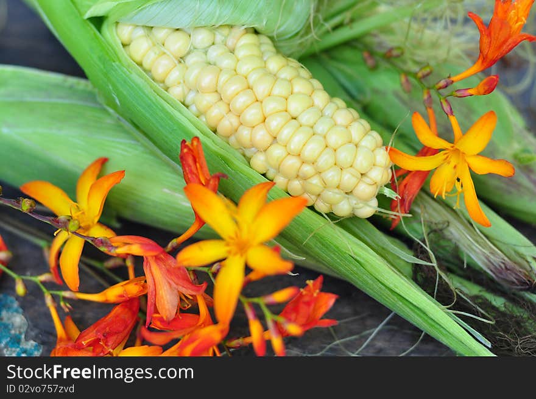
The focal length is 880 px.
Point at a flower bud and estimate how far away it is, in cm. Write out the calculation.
Location: (479, 88)
Endpoints: (454, 96), (498, 81)
Apparent size = sqrt((498 - 454)**2 + (96 - 81)**2) = 46 px
Physical size ~ 2.0 cm
Depth = focal length * physical size / apparent size = 880 * 2.0 / 46 = 38.3 cm
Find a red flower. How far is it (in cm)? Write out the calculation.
Location: (198, 177)
Endpoints: (188, 238), (198, 137)
Apparent size = sqrt((198 - 188)**2 + (238 - 137)**2) = 101 px
Physical size ~ 4.1 cm
Depth = focal length * physical size / apparent size = 880 * 4.1 / 101 = 35.7 cm
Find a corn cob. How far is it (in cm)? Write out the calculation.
Location: (267, 112)
Endpoints: (119, 25), (377, 188)
Apparent size = sqrt((377 - 119)**2 + (188 - 25)**2) = 305 px
Physical size ~ 13.2 cm
Depth = focal length * physical size / apparent size = 880 * 13.2 / 305 = 38.1 cm
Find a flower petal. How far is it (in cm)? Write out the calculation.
Location: (228, 288)
Endpoints: (221, 323), (235, 256)
Apparent size = sqrt((235 - 221)**2 + (323 - 256)**2) = 68 px
Physical size ~ 2.6 cm
Depth = focal length * physical size / apparent size = 880 * 2.6 / 68 = 33.6 cm
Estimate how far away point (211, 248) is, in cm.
33.9
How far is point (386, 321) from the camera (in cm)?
42.1
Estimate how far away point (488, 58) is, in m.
0.374
